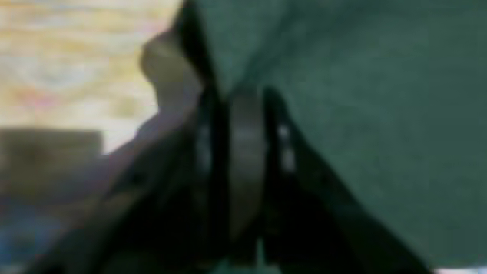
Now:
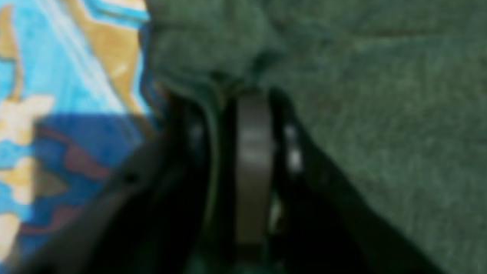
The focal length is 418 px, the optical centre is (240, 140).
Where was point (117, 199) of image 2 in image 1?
on the gripper
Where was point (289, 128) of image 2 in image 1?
on the gripper
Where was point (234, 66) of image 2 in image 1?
moved
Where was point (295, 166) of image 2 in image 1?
on the gripper
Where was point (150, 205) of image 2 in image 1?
on the gripper
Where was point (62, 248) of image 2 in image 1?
on the gripper
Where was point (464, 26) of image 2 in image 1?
out of view
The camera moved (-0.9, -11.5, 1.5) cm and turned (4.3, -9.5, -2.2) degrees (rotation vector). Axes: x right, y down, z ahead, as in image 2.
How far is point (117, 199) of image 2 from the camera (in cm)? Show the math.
In image 1: it moves with the camera, so can't triangulate
Depth by eye ~ 7.7 cm
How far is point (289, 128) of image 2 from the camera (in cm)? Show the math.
In image 1: it moves with the camera, so can't triangulate
Depth by eye ~ 9.7 cm
